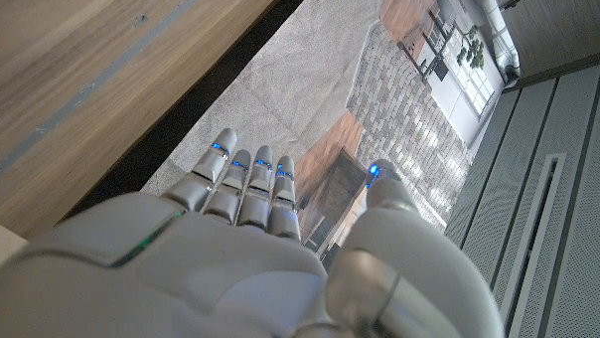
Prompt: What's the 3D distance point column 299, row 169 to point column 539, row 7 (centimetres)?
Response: Around 203.5 cm.

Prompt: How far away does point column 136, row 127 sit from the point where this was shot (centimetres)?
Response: Around 40.3 cm.

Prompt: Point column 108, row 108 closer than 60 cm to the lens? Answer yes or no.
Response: Yes.

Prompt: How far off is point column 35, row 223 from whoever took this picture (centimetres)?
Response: Around 33.1 cm.

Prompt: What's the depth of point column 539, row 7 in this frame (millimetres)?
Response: Around 1481 mm.

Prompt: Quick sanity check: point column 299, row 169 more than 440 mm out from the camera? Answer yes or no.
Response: Yes.

